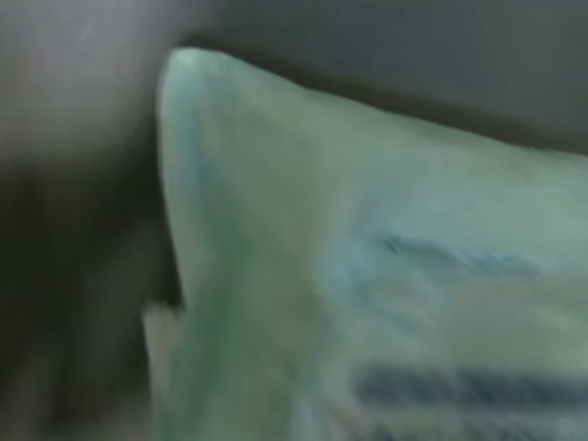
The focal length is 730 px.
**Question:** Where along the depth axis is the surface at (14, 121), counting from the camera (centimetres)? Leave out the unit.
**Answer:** 8.9

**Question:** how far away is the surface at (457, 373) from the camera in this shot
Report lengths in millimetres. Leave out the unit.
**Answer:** 95

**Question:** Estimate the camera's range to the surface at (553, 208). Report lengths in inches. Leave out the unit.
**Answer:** 3.9

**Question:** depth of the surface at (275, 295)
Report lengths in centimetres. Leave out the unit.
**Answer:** 8.5

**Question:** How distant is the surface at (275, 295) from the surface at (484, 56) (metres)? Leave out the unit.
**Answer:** 0.049

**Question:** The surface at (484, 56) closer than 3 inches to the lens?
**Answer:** no

